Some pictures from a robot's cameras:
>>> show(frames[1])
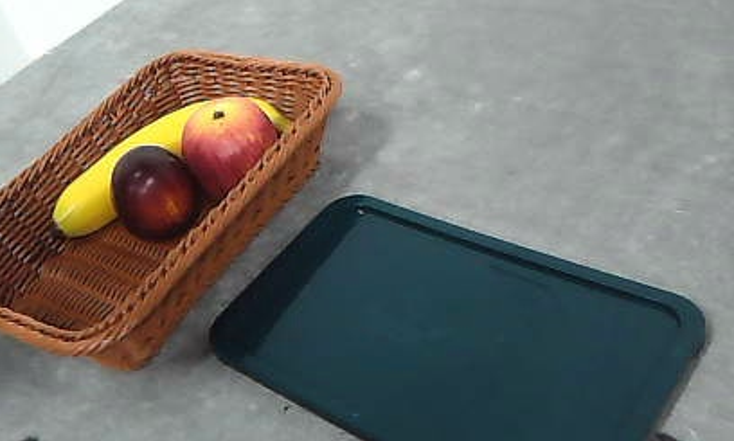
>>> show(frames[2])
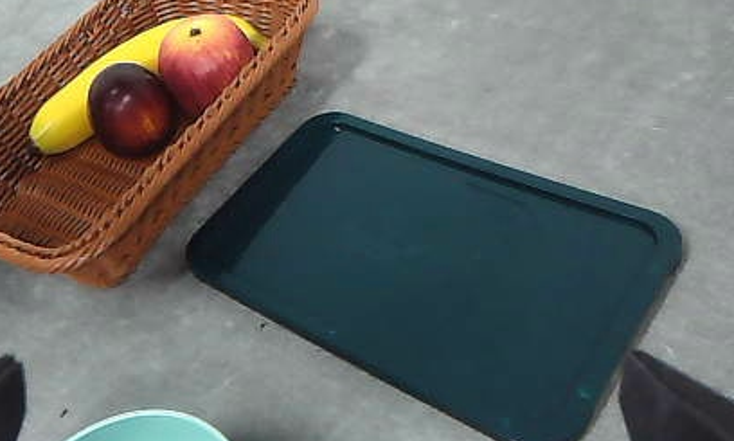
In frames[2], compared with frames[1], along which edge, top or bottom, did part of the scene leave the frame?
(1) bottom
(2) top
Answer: (2) top
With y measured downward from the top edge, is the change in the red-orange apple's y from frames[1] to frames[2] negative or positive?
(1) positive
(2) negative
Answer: (2) negative
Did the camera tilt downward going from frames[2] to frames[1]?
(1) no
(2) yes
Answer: (1) no
